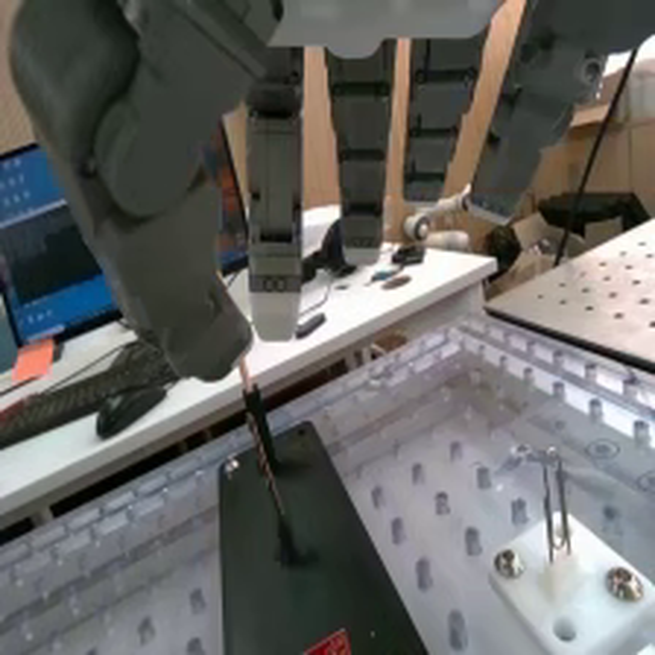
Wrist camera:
From where this photo was taken, how far away is pixel 36,630 (inches)? Roughly is fine. Number only.
8
From where this photo was taken, how far away is the black plate at pixel 326,533 (inches)? Roughly is fine. Number only.
8
From where this photo was taken, how far away is the white block at pixel 568,592 (inches)? Roughly is fine. Number only.
5
